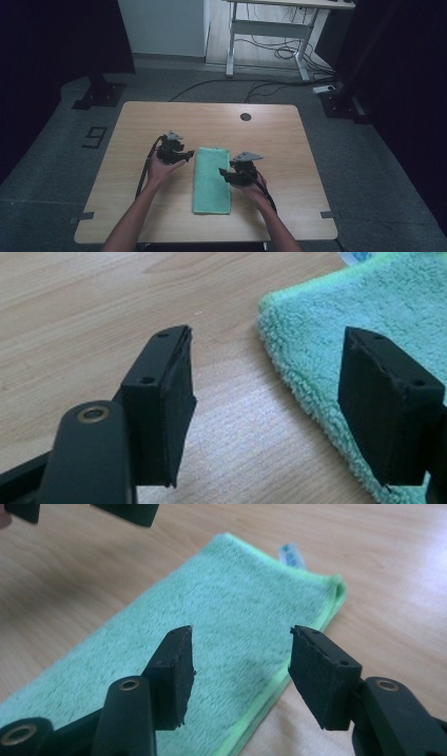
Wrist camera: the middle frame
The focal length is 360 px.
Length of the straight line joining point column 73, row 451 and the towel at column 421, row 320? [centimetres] The actual distance between point column 73, row 451 and the towel at column 421, row 320 is close to 17.8 centimetres.
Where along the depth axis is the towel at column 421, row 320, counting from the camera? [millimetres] The estimated depth of the towel at column 421, row 320 from the camera is 179 millimetres.
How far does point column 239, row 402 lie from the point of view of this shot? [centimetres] Along the camera's viewing axis, point column 239, row 402 is 16.1 centimetres out.
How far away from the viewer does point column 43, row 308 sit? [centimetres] Measured from the camera, point column 43, row 308 is 17.6 centimetres away.
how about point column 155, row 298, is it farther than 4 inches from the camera yes
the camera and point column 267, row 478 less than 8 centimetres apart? no
